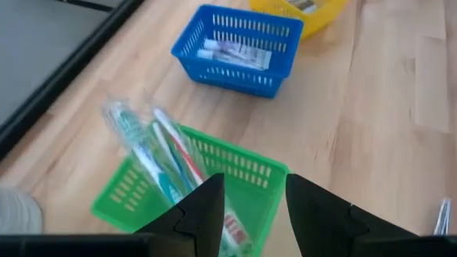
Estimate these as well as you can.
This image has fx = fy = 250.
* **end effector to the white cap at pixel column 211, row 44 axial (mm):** 309
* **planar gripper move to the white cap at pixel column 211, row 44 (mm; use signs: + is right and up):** -44, 65
